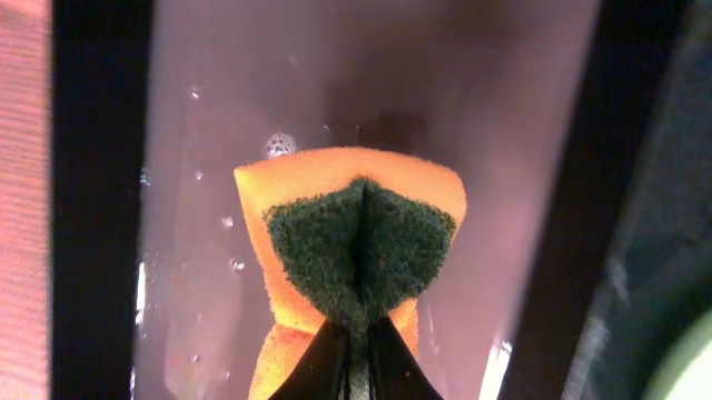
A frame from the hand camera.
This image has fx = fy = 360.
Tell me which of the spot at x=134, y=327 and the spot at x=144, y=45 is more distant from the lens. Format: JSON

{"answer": "spot at x=134, y=327"}

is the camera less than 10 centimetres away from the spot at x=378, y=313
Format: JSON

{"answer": true}

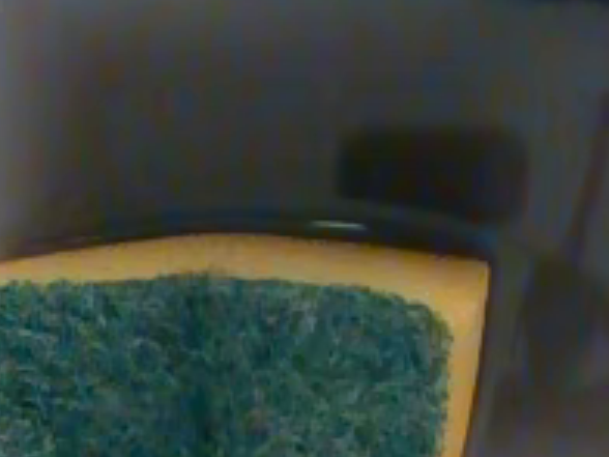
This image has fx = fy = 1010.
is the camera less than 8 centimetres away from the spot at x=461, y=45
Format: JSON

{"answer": false}

